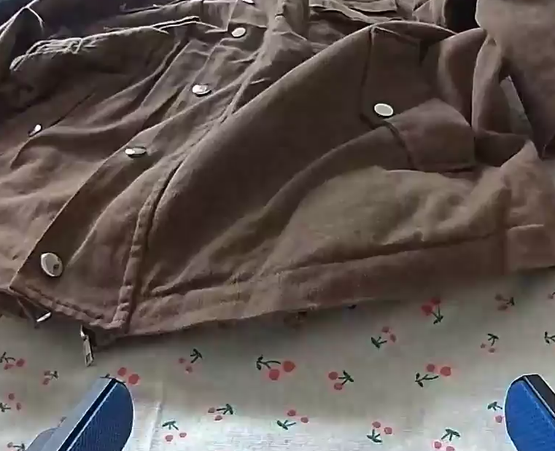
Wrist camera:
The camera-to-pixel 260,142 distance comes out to 11 in.
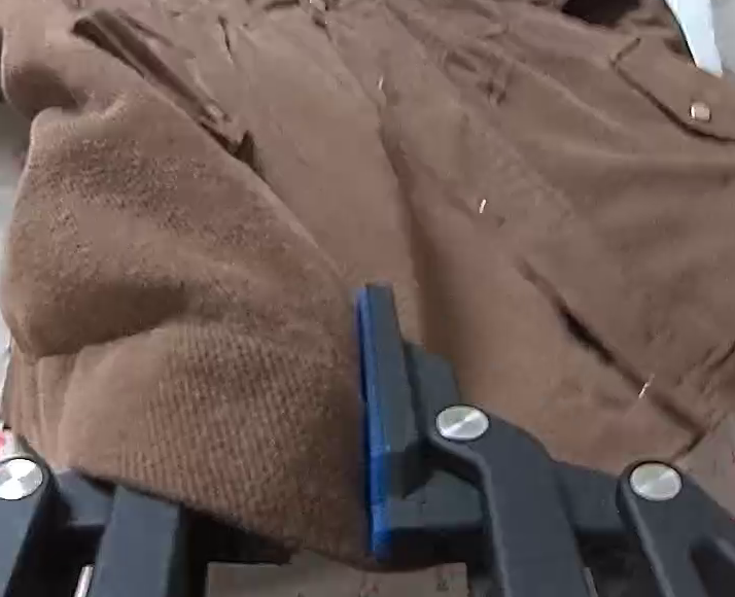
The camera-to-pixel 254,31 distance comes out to 14 in.
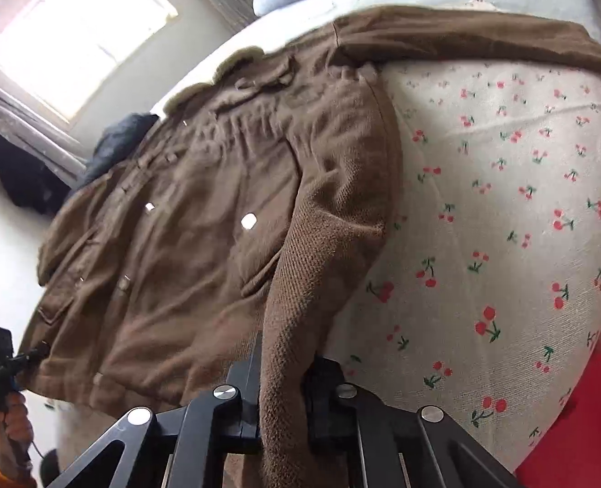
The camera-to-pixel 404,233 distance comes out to 7 in.
